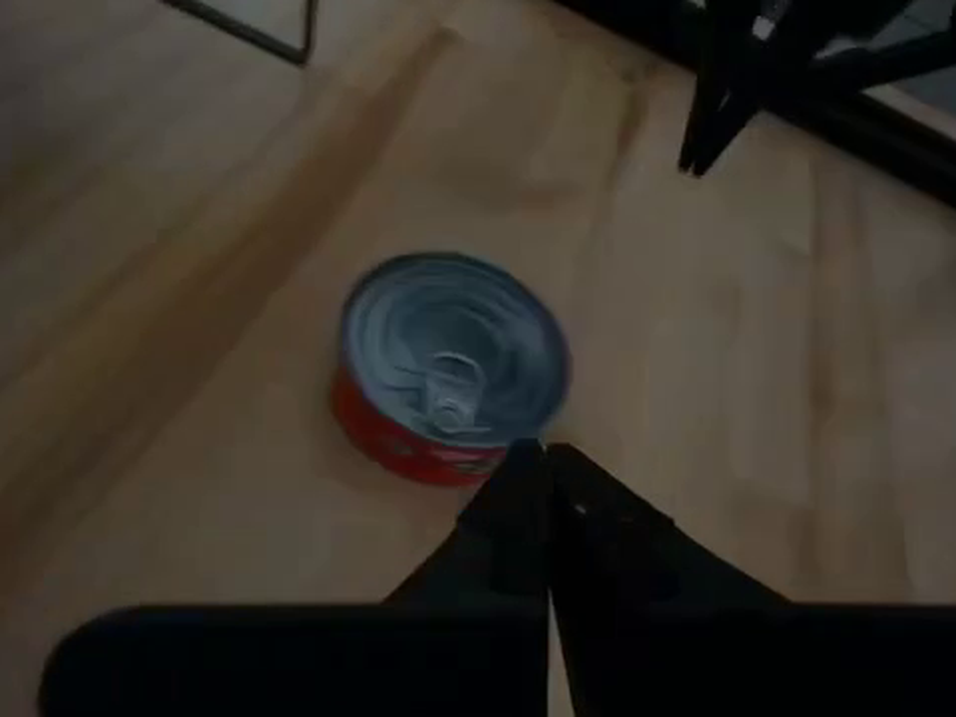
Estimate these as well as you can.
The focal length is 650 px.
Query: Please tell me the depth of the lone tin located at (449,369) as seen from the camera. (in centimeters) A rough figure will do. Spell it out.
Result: Twenty-three centimetres
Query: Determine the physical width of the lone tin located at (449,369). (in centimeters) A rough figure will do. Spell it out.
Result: Eight centimetres
